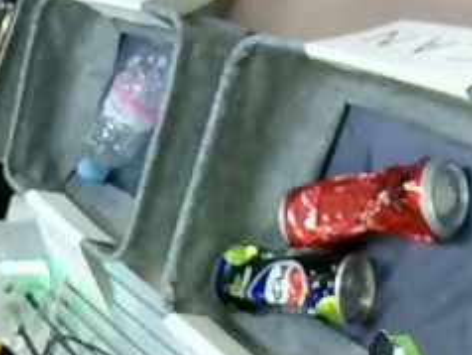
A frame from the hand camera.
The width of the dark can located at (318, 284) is 4.3 cm.
